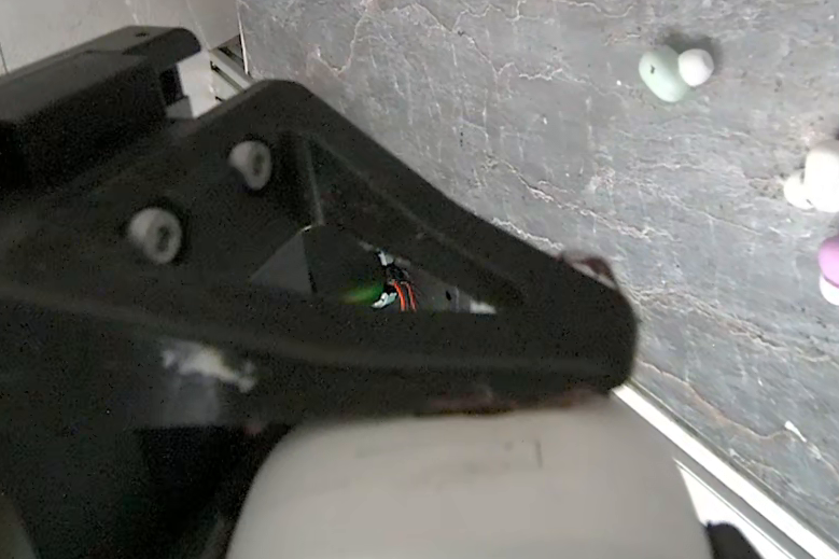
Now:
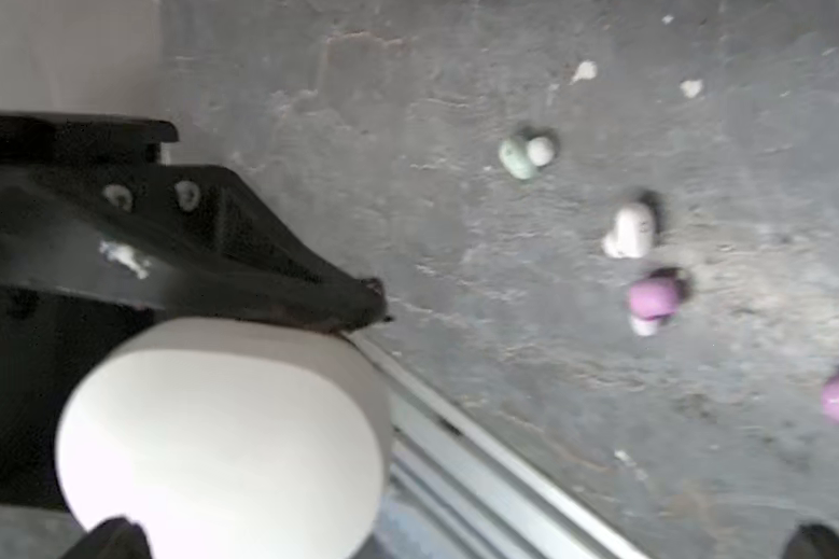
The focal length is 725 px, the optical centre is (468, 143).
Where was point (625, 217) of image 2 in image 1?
[820, 160]
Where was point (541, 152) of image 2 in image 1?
[695, 68]
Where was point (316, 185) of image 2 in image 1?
[408, 91]
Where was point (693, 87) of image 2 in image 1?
out of view
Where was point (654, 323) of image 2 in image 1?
out of view
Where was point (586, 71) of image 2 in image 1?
out of view
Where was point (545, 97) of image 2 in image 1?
out of view
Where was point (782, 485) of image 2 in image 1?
out of view
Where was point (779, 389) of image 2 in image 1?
out of view
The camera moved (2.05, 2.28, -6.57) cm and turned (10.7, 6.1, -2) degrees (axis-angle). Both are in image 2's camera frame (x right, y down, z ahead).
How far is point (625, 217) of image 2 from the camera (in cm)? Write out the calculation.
In image 1: (820, 160)
Lens distortion: small
Without the rotation = (820, 160) rotated by (-10.7, -6.1, 2) degrees = (733, 305)
Shift in x = 733 - 625 = 108 px
Pixels from centre = 733 - 468 = 265 px
Depth = (focal length * move right - pixels from centre * move ahead) / shift = (725 * 2.05 - 265 * (-6.57)) / 108 = (1486.25 - (-1741.05)) / 108 = 3227.3 / 108 = 29.9 cm
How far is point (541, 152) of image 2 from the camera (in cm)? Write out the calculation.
In image 1: (695, 68)
Lens distortion: small
Without the rotation = (695, 68) rotated by (-10.7, -6.1, 2) degrees = (612, 211)
Shift in x = 612 - 541 = 71 px
Pixels from centre = 612 - 468 = 144 px
Depth = (focal length * move right - pixels from centre * move ahead) / shift = (725 * 2.05 - 144 * (-6.57)) / 71 = (1486.25 - (-946.08)) / 71 = 2432.33 / 71 = 34.3 cm
